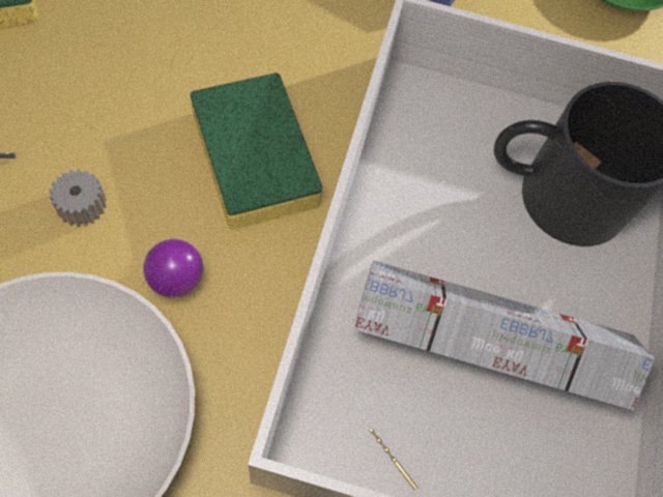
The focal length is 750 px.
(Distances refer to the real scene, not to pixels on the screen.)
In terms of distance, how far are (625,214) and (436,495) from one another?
0.243 m

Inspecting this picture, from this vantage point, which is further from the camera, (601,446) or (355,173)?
(355,173)

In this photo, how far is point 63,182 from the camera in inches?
21.85

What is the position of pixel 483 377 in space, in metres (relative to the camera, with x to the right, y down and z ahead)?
(0.109, 0.093, 0.538)

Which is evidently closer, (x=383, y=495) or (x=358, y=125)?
(x=383, y=495)

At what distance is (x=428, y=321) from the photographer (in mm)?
501

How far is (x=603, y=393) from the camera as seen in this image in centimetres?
49.9

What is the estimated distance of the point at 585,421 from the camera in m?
0.530

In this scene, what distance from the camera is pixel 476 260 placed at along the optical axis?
578 mm

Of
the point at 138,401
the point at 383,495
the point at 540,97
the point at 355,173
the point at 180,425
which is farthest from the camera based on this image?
the point at 540,97

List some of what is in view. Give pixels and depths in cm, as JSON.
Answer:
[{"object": "ball", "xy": [173, 268], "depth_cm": 51.4}, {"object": "mug", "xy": [574, 185], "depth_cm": 53.1}, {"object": "sponge", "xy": [256, 150], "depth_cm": 57.3}]

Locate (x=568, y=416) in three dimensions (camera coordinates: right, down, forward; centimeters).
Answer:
(16.8, 12.0, 53.1)

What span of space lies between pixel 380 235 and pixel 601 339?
0.584 ft

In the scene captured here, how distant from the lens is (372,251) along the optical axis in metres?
0.574

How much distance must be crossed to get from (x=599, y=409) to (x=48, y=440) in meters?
0.381

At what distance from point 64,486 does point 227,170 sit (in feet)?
0.807

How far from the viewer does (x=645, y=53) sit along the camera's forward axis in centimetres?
68.7

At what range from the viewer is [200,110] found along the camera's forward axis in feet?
1.917
